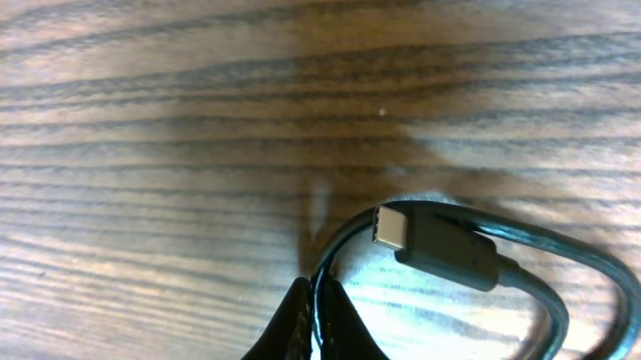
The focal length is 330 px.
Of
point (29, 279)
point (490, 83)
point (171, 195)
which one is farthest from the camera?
point (29, 279)

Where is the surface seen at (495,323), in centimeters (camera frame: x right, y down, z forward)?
(5.3, 4.4, 9.8)

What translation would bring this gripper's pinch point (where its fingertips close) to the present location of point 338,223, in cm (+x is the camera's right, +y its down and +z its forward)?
(0.5, -2.2, -0.8)

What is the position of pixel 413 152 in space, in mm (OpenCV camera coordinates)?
(21, -6, 74)

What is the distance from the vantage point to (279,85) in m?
0.07

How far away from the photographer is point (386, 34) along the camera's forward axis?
63mm

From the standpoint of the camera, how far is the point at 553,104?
0.07 m

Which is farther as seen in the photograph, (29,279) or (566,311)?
(29,279)

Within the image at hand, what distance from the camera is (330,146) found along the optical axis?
0.08 meters

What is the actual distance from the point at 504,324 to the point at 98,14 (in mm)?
133

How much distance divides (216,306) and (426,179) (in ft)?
0.27

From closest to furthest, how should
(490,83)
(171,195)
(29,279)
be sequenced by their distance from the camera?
(490,83)
(171,195)
(29,279)

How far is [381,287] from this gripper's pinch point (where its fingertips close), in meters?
0.02

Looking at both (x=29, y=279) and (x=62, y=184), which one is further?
(x=29, y=279)

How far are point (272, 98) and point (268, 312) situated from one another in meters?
0.07

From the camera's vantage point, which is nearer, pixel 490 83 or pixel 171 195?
pixel 490 83

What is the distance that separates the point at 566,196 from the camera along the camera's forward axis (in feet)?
0.24

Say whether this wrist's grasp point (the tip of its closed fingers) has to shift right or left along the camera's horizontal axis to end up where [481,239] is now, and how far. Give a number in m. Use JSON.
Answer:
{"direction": "right", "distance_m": 0.040}

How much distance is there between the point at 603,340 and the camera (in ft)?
0.31

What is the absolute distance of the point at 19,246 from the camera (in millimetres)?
111

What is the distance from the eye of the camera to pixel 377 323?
0.10 m

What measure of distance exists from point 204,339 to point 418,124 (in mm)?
111

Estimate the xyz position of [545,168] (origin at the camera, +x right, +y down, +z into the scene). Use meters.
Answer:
(0.050, -0.003, 0.072)

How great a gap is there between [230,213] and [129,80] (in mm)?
41

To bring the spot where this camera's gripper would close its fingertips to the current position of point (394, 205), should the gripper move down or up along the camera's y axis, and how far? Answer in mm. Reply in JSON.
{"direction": "up", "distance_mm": 28}

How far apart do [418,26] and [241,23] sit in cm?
3.5

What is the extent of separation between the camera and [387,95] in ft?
0.23
